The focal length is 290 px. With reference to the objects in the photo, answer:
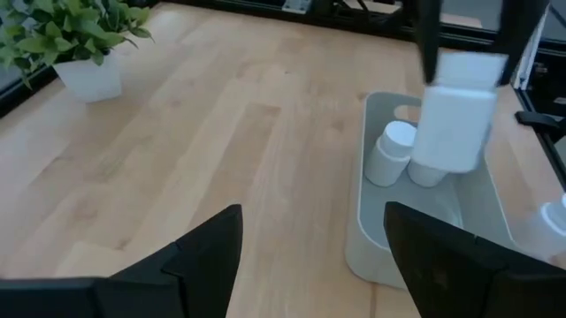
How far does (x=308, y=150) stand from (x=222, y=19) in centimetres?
39.9

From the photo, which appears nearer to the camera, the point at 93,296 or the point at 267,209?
the point at 93,296

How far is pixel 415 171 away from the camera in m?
0.327

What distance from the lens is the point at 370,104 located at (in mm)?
323

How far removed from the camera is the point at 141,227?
0.286 m

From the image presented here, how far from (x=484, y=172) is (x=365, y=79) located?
0.849 feet

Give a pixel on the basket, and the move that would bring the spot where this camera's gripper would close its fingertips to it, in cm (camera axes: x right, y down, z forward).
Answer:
(371, 220), offset (8.2, 4.3, 19.6)

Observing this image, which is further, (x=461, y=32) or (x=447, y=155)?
(x=461, y=32)

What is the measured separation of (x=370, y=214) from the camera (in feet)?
1.020

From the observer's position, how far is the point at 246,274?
0.863 ft

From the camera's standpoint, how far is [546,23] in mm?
591

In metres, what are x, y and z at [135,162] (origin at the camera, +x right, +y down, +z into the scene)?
(-0.178, 0.000, 0.340)

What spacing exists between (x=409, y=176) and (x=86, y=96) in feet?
1.443

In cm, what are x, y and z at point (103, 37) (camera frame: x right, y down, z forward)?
(-20.5, -14.1, 32.0)

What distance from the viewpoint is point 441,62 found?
169 mm

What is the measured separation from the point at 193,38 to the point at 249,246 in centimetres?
43.4

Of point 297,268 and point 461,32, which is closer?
point 297,268

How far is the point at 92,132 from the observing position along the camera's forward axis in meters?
0.367
